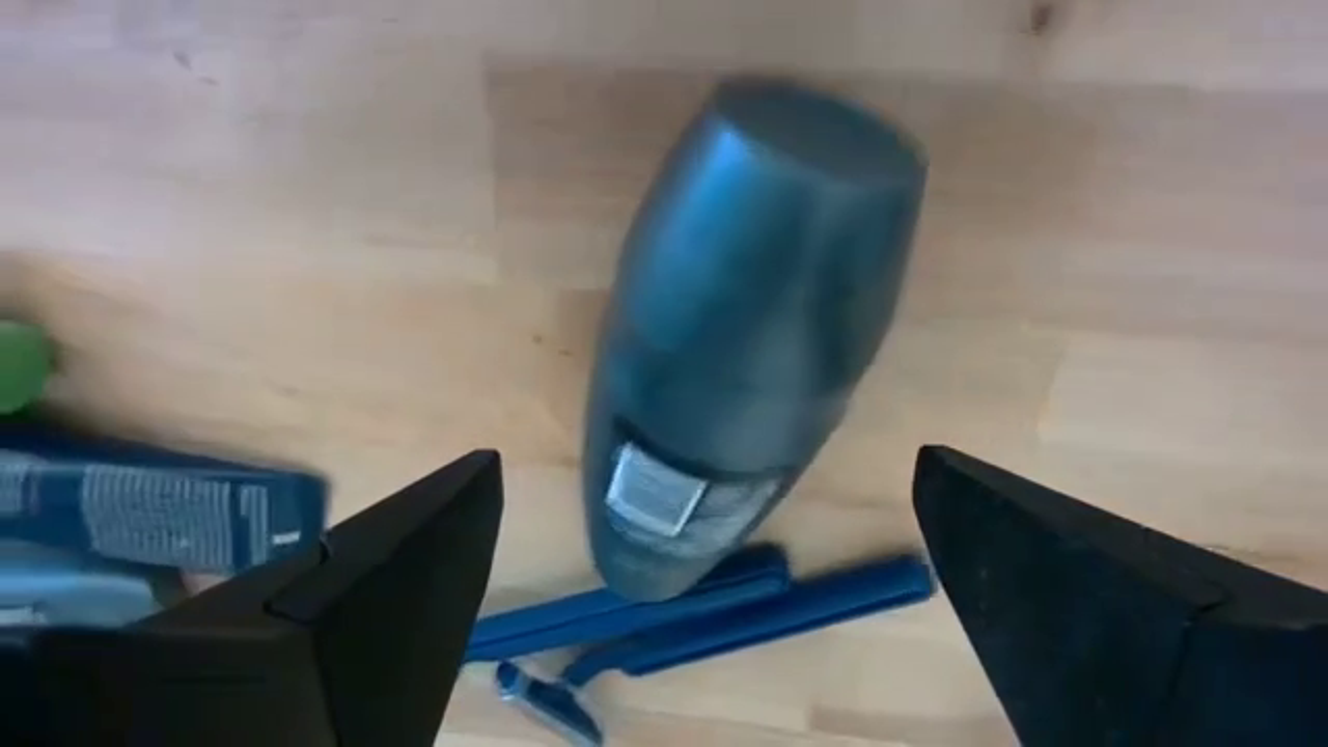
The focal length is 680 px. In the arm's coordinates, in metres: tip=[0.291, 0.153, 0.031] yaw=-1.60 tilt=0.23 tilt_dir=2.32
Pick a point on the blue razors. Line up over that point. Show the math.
Blue razors: pixel (685, 619)
Going straight down, the gripper lands at: (730, 462)
Gap right in the image ≈ -0.010 m
Gap up in the image ≈ -0.071 m
Image right, in the arm's axes = (cos(yaw), sin(yaw)) = (cos(-1.60), sin(-1.60)) = (-0.029, -1.000)
Image up, in the arm's axes = (-sin(yaw), cos(yaw)) = (1.000, -0.029)
Move = gap right × image right + gap up × image up = -0.010 × (-0.029, -1.000) + (-0.071) × (1.000, -0.029) = (-0.071, 0.012) m
Target = tip + move = (0.291, 0.153) + (-0.071, 0.012) = (0.220, 0.165) m
Distance to move = √((-0.071)² + 0.012²) = 0.072 m
Lined up already (within 0.02 m)? 0.072 ≥ 0.02, so no
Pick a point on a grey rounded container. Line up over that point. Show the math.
Grey rounded container: pixel (741, 322)
Going straight down, the gripper lands at: (730, 462)
Gap right in the image ≈ 0.000 m
Gap up in the image ≈ 0.027 m
Image right, in the arm's axes = (cos(yaw), sin(yaw)) = (cos(-1.60), sin(-1.60)) = (-0.029, -1.000)
Image up, in the arm's axes = (-sin(yaw), cos(yaw)) = (1.000, -0.029)
Move = gap right × image right + gap up × image up = 0.000 × (-0.029, -1.000) + 0.027 × (1.000, -0.029) = (0.027, -0.001) m
Target = tip + move = (0.291, 0.153) + (0.027, -0.001) = (0.318, 0.152) m
Distance to move = √(0.027² + (-0.001)²) = 0.027 m
Lined up already (within 0.02 m)? 0.027 ≥ 0.02, so no
